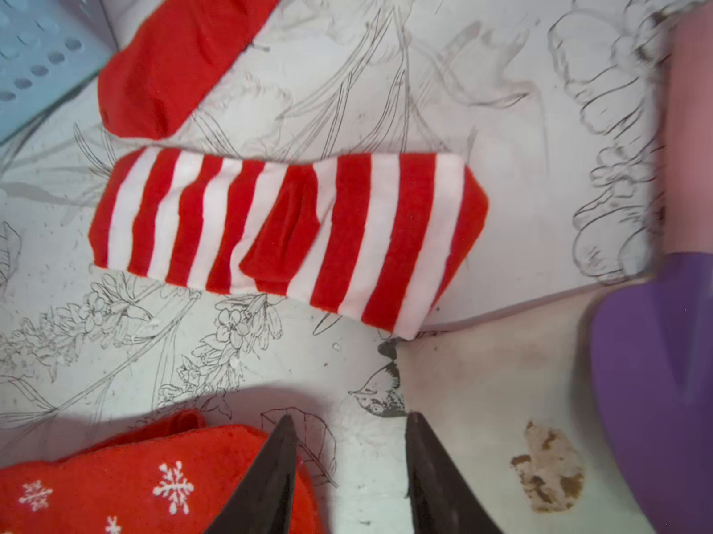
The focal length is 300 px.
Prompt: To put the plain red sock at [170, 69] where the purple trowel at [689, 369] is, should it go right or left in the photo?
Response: right

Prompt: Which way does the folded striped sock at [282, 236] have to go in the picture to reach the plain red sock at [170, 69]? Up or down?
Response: up

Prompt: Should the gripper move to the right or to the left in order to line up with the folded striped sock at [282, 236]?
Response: left

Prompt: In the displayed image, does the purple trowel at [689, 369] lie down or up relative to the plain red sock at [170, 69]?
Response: down

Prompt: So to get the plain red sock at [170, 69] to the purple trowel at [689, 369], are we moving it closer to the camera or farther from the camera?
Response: closer

